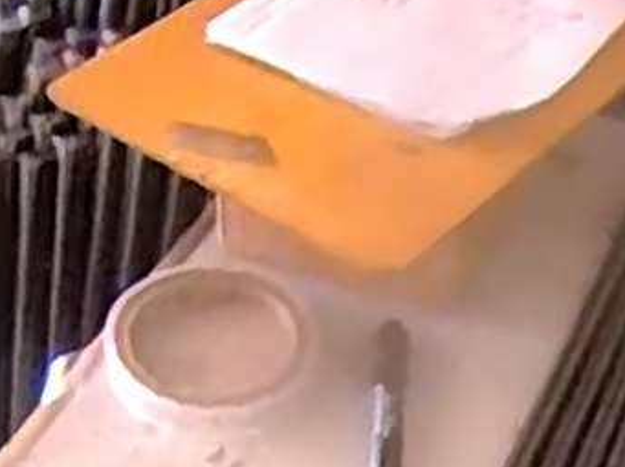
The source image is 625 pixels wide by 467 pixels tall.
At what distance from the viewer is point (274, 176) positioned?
0.56 meters

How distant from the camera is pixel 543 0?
0.66m

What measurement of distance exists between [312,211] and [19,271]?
397mm

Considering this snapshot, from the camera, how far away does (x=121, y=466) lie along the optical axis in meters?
0.58

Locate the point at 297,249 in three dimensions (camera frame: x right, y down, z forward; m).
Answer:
(-0.007, 0.008, 0.683)

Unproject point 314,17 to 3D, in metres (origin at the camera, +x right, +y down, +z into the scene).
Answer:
(0.001, -0.101, 0.653)

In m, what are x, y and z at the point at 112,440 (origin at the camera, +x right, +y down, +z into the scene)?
(-0.086, 0.089, 0.587)

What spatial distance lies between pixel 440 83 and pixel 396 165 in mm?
69

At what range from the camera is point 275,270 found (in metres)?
0.68

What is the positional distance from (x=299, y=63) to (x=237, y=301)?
11.5 centimetres

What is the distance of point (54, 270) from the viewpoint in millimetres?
902

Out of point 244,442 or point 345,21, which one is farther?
point 345,21

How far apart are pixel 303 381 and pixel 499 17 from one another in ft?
0.64

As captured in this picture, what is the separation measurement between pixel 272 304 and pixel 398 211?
119 mm

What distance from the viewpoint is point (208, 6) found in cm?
64.9

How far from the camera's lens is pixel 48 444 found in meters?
0.59

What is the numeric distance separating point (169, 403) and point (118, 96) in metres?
0.14

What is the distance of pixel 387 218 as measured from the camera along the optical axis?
545mm

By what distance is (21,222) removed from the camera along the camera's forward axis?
0.90 m
